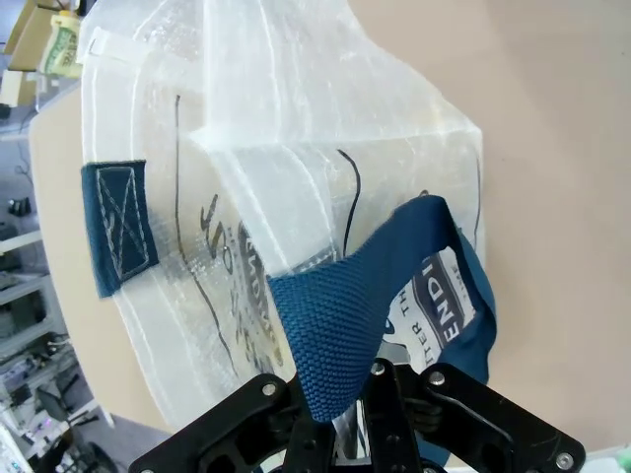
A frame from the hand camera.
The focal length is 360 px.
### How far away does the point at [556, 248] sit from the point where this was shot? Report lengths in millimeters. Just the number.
308

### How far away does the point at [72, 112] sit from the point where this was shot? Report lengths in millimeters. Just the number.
444

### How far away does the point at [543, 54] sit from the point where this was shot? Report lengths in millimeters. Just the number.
269

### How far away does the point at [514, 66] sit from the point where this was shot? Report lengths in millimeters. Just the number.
282

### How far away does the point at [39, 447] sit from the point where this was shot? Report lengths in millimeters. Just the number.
1399

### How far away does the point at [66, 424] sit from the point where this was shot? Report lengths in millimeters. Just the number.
1663

